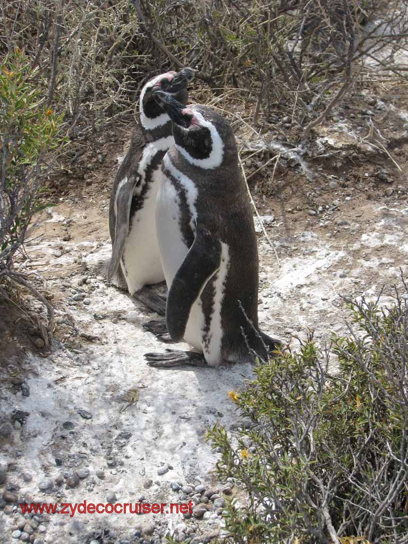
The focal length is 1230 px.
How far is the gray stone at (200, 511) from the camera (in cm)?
435.5
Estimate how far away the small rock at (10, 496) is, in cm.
428.9
